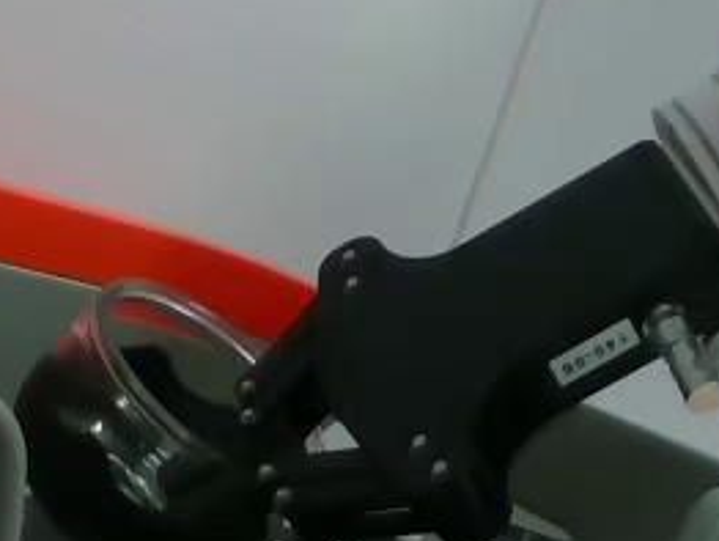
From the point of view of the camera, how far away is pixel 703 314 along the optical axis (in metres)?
0.375

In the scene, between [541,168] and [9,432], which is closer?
[9,432]

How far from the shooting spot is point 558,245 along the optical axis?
38.0 cm

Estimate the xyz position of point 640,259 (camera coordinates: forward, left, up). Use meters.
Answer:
(0.371, -0.062, 0.002)

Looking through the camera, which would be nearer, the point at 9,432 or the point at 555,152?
the point at 9,432

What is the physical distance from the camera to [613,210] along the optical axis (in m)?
0.378

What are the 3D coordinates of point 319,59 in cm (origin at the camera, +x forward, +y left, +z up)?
(63.2, 1.5, 7.9)

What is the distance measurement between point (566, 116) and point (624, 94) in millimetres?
44

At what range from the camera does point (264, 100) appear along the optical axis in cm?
61.7

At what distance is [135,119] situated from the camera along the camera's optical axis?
1.892 ft

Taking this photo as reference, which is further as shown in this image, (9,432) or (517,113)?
(517,113)

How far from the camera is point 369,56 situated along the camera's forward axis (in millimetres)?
651

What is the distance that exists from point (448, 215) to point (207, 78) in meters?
0.162

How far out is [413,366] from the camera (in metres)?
0.384

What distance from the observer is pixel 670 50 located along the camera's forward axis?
2.656 feet

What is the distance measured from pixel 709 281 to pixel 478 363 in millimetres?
55

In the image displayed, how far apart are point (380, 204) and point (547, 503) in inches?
8.90
